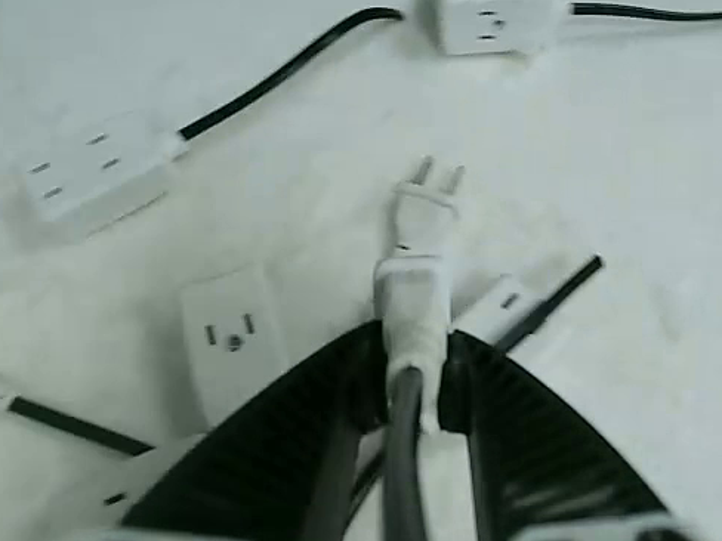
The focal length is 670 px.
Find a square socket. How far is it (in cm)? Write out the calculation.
Position in the image: (230, 325)
Endpoints: (187, 356), (278, 334)
Apparent size = sqrt((278 - 187)^2 + (356 - 334)^2) = 94 px
Physical size ≈ 2.8 cm
Distance = focal length * physical size / apparent size = 670 * 2.8 / 94 = 20.0 cm
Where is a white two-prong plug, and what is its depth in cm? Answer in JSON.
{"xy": [417, 223], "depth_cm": 25.0}
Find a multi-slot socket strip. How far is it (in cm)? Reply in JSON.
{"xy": [96, 163], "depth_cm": 25.1}
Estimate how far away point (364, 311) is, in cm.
23.2
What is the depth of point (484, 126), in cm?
27.8
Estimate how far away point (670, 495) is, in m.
0.205
